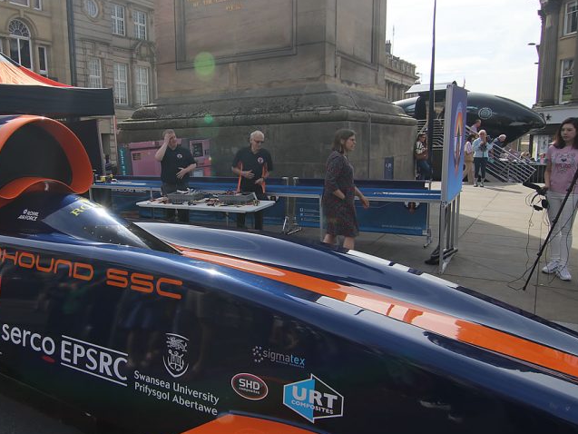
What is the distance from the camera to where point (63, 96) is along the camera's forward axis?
10.0 metres

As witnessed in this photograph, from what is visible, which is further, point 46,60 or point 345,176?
point 46,60

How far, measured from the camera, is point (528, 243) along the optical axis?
7.70 meters

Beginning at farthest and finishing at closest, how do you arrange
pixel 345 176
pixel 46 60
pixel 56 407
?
1. pixel 46 60
2. pixel 345 176
3. pixel 56 407

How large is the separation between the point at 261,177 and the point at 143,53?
1251 inches

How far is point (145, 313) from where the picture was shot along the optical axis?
2.18 m

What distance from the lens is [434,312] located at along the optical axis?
2.55m

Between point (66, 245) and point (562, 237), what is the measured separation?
5527 mm

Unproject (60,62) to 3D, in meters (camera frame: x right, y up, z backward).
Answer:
(-14.00, 9.51, -28.88)

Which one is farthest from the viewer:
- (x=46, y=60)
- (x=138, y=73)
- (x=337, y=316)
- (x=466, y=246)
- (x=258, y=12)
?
(x=138, y=73)

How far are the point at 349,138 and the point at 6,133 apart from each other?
3.49 metres

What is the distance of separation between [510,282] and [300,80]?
4859 mm

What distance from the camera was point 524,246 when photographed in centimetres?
760

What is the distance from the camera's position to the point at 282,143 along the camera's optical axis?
8.64 meters

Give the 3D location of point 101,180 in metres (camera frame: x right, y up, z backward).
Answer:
(-3.59, 0.71, -9.09)

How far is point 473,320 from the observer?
2.60 metres

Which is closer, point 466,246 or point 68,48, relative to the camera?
point 466,246

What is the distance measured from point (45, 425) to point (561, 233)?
5.67 metres

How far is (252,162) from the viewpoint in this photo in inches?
277

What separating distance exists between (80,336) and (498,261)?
5692 mm

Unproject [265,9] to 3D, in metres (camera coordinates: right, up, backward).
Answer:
(-0.45, 3.66, -8.87)

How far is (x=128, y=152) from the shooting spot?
9996mm
